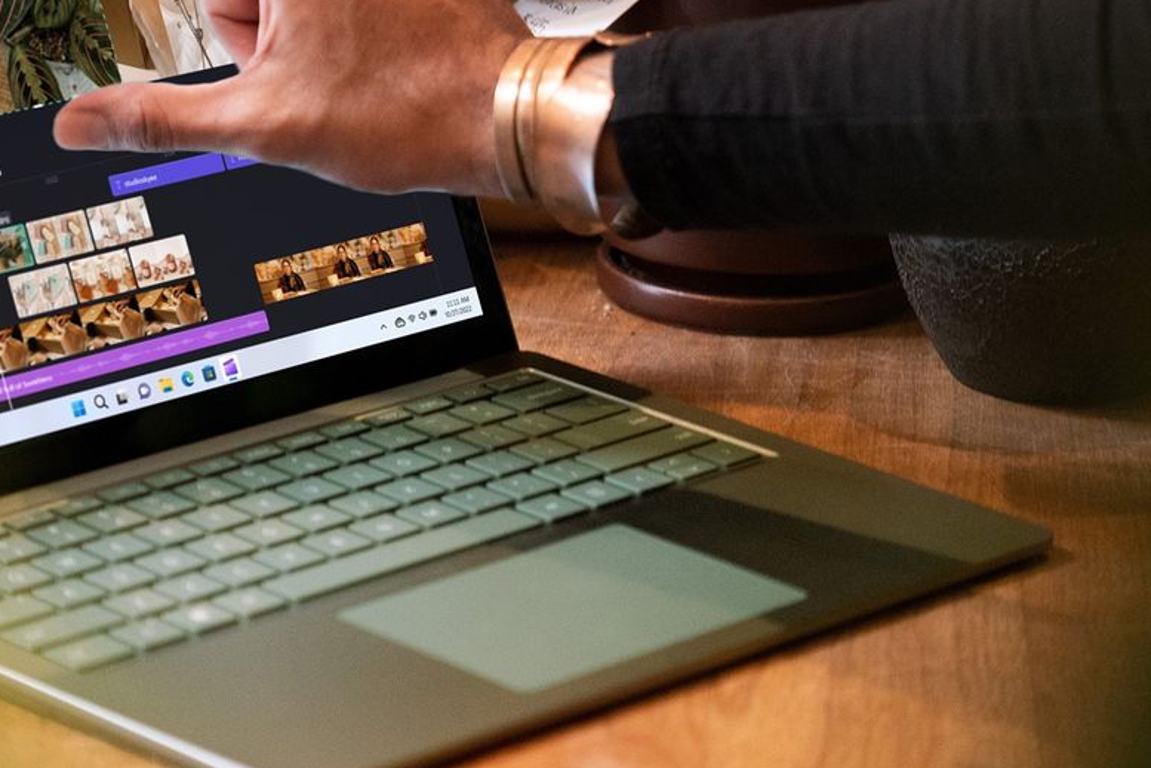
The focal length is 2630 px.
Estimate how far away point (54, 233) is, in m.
0.823
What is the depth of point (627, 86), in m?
0.734
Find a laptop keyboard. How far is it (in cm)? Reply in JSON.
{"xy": [294, 515], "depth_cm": 76.8}
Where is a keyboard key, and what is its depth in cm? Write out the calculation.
Location: (399, 555)
Endpoints: (262, 587), (534, 519)
Apparent size = sqrt((534 - 262)**2 + (587 - 519)**2) = 280 px
Physical size ~ 7.9 cm
Depth = focal length * physical size / apparent size = 2630 * 7.9 / 280 = 74.2 cm
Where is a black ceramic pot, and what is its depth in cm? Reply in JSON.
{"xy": [1062, 309], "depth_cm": 83.6}
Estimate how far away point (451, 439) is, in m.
0.812
